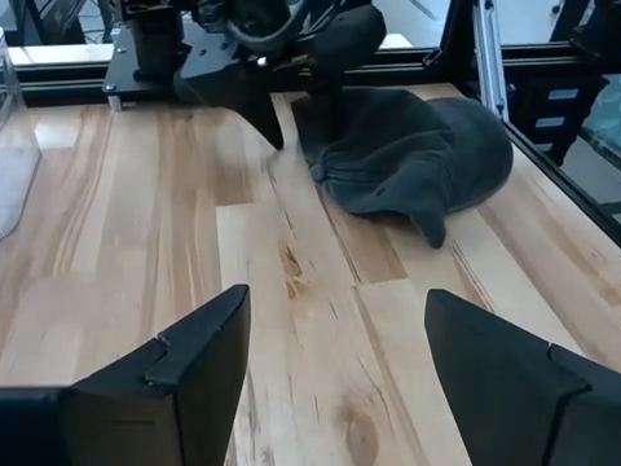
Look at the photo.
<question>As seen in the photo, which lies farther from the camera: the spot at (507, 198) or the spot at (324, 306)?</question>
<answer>the spot at (507, 198)</answer>
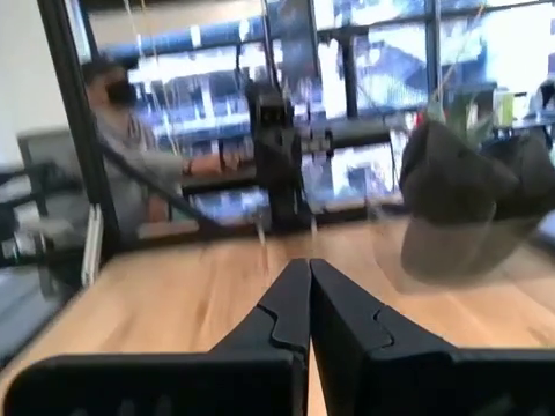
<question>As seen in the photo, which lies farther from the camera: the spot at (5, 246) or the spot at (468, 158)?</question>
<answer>the spot at (5, 246)</answer>
